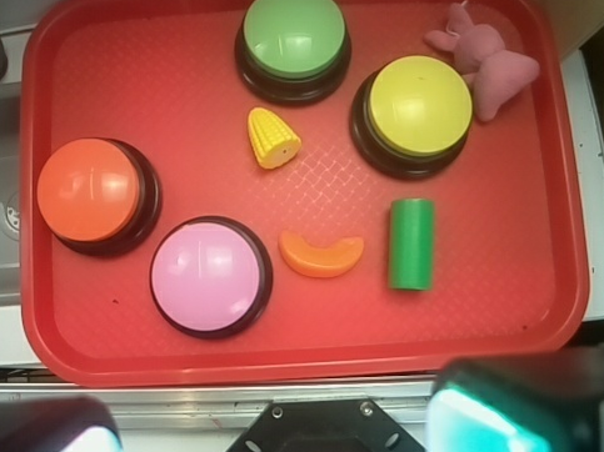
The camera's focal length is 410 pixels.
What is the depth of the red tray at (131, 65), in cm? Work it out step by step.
True size ≈ 41.1 cm
Opposite edges: (22, 193), (573, 160)
Size in the image = √((573 − 22)² + (193 − 160)²) = 552 px
Depth = focal length × true size / size in the image = 410 × 41.1 / 552 = 30.5 cm
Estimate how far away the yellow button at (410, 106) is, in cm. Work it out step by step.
True size ≈ 6.9 cm
Opposite edges: (369, 106), (470, 106)
Size in the image = 470 − 369 = 101 px
Depth = focal length × true size / size in the image = 410 × 6.9 / 101 = 28.0 cm
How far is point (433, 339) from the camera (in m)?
0.30
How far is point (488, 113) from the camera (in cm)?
29.6
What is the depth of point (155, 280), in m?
0.27
